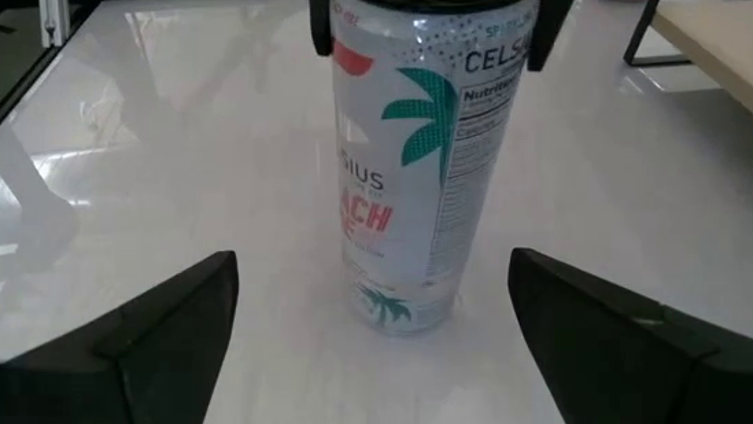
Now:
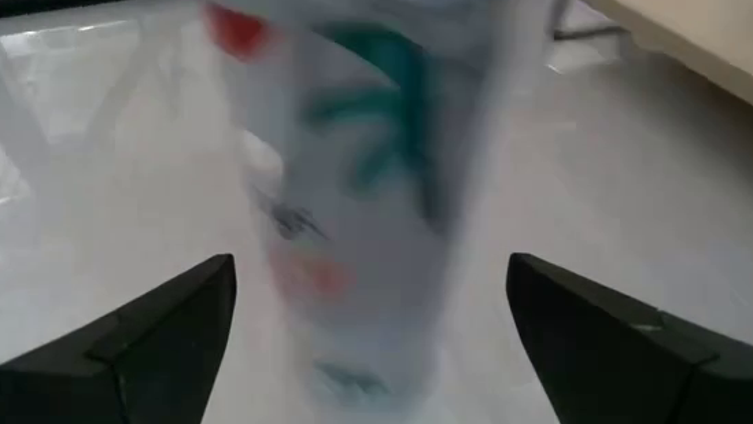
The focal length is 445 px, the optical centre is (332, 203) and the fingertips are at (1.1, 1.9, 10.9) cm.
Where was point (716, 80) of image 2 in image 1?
out of view
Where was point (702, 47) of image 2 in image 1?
out of view
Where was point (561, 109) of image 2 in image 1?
[617, 129]
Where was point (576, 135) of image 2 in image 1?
[624, 154]
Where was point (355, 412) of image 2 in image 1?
[385, 336]
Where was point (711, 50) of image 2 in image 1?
out of view
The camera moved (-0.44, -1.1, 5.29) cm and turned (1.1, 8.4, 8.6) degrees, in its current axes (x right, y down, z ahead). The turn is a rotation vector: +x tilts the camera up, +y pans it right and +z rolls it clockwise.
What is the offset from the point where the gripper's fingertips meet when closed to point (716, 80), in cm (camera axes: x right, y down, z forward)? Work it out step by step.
In image 1: out of view, so can't triangulate
Depth ≈ 23.1 cm
Right of the camera ≈ 20.3 cm
Down from the camera ≈ -6.5 cm
Offset = (right, down, depth) - fingertips = (20.3, -6.5, 23.1) - (1.1, 1.9, 10.9) = (19.2, -8.4, 12.2) cm
Between the fingers? no
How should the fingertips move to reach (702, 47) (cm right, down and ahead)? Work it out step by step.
In image 1: out of view, so can't triangulate
Depth ≈ 23.5 cm
Right of the camera ≈ 19.9 cm
Down from the camera ≈ -8.3 cm
Offset = (right, down, depth) - fingertips = (19.9, -8.3, 23.5) - (1.1, 1.9, 10.9) = (18.8, -10.2, 12.6) cm
Between the fingers? no
